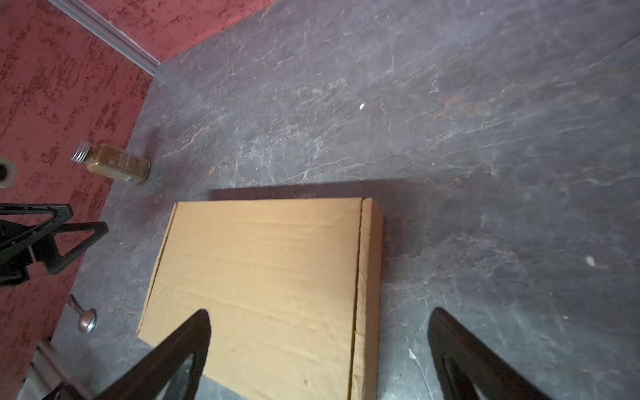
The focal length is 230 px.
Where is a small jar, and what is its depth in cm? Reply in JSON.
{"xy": [107, 160], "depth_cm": 43.7}
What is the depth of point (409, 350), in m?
0.19
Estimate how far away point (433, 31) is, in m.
0.26
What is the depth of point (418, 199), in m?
0.22
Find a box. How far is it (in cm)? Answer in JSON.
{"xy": [272, 263], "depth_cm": 21.2}
